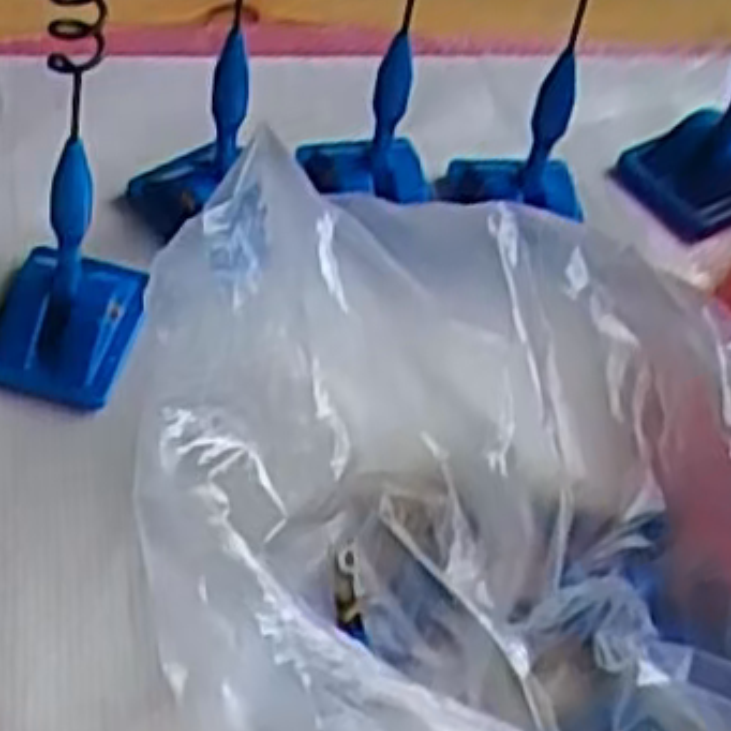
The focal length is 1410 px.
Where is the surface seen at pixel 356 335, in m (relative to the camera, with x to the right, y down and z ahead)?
(-0.002, -0.007, 0.312)

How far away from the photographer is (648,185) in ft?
1.369

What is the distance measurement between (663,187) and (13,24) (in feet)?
0.655

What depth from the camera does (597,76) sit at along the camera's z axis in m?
0.448

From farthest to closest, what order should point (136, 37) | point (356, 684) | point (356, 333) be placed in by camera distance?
point (136, 37) → point (356, 333) → point (356, 684)

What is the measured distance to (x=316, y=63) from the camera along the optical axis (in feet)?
1.452

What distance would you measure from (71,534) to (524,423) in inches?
3.97

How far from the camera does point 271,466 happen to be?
0.902ft

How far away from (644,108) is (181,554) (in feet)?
0.877

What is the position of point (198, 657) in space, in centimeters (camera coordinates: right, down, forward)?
(-2.7, 4.6, 22.8)

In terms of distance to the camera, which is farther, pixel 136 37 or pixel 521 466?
pixel 136 37

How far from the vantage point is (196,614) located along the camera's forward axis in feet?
0.739

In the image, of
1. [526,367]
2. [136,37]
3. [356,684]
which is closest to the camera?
[356,684]

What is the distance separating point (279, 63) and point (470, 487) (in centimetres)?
19.9

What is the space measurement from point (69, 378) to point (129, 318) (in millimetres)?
23

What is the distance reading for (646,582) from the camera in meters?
0.298

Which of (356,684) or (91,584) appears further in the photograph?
(91,584)

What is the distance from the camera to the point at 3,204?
0.368 meters

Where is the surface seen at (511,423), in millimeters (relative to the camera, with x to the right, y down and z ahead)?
(28, 11, 281)

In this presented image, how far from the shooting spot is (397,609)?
0.897 feet

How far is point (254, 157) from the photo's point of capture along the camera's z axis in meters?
0.321
